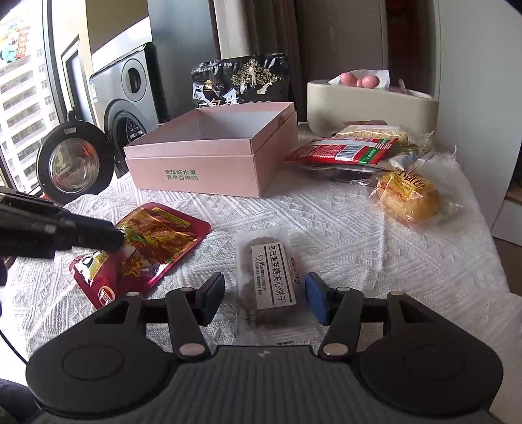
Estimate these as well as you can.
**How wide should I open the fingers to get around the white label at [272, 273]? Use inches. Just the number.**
0.9

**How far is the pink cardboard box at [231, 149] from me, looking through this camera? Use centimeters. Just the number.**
23.6

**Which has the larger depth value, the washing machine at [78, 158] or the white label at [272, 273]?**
washing machine

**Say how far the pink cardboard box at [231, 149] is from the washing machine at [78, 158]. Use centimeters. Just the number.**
126.7

